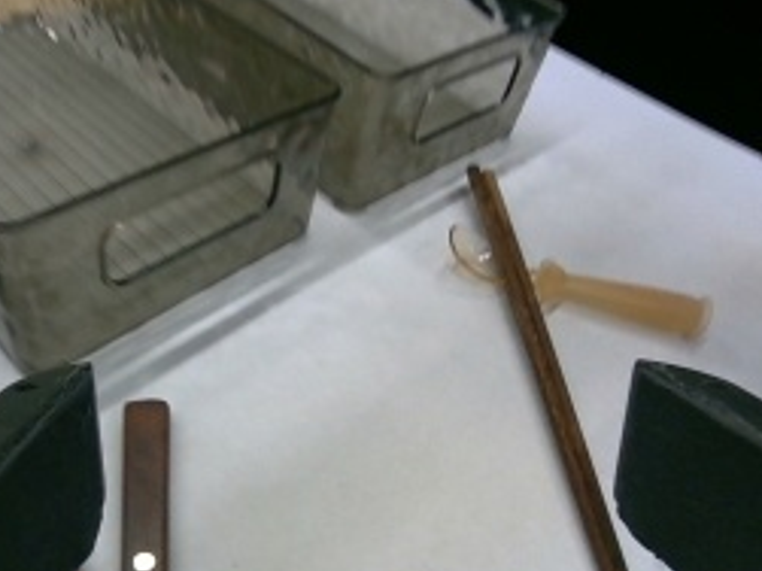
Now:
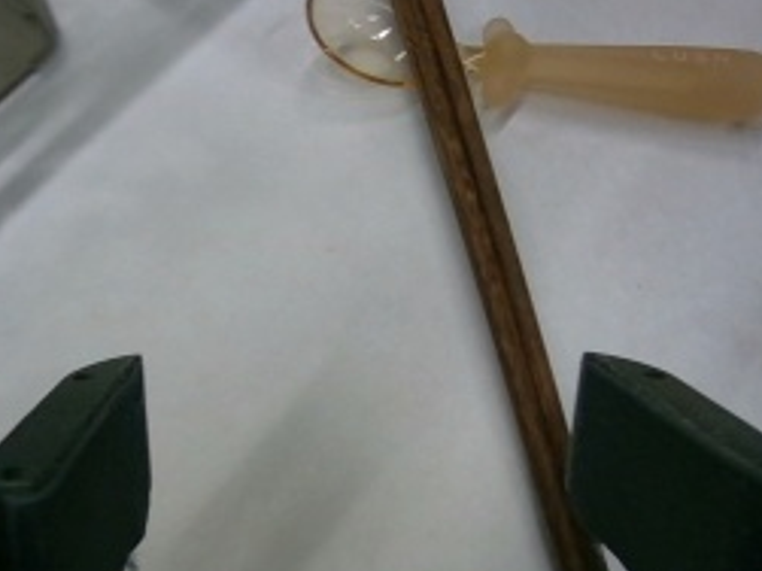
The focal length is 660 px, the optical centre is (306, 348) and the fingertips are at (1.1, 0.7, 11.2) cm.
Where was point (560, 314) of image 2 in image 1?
[584, 410]
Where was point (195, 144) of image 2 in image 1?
[377, 292]
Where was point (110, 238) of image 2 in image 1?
[329, 327]
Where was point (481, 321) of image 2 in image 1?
[539, 403]
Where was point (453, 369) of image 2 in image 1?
[523, 423]
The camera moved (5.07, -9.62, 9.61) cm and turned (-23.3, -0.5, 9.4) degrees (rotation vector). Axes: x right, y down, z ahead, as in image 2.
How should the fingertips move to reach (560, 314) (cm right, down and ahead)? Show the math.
Same point in image 1: (584, 410)
Lens distortion: small
Corrected for the turn = (584, 410) rotated by (23.3, 0.5, -9.4) degrees = (592, 84)
Parallax in y = 84 - 314 = -230 px
Pixels from centre = 84 - 348 = -264 px
Depth = (focal length * move down - pixels from centre * move ahead) / parallax = (660 * (-9.62) - (-264) * 9.61) / (-230) = (-6349.2 - (-2537.04)) / (-230) = -3812.16 / (-230) = 16.6 cm
Right of the camera = (x - centre x) * depth / focal length = (560 - 306) * 16.6 / 660 = 6.4 cm
Down from the camera = (y - centre y) * depth / focal length = (314 - 348) * 16.6 / 660 = -0.9 cm
Offset = (right, down, depth) - fingertips = (6.4, -0.9, 16.6) - (1.1, 0.7, 11.2) = (5.3, -1.6, 5.4) cm
Would the fingertips close on that exact spot? no
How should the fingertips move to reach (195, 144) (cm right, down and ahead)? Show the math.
Same point in image 1: (377, 292)
Lens distortion: small
Corrected for the turn = (377, 292) rotated by (23.3, 0.5, -9.4) degrees = (357, -18)
Parallax in x = 357 - 195 = 162 px
Pixels from centre = 357 - 306 = 51 px
Depth = (focal length * move right - pixels from centre * move ahead) / parallax = (660 * 5.07 - 51 * 9.61) / 162 = (3346.2 - 490.11) / 162 = 2856.09 / 162 = 17.6 cm
Right of the camera = (x - centre x) * depth / focal length = (195 - 306) * 17.6 / 660 = -3.0 cm
Down from the camera = (y - centre y) * depth / focal length = (144 - 348) * 17.6 / 660 = -5.4 cm
Offset = (right, down, depth) - fingertips = (-3.0, -5.4, 17.6) - (1.1, 0.7, 11.2) = (-4.1, -6.1, 6.4) cm
Would the fingertips close on that exact spot? no
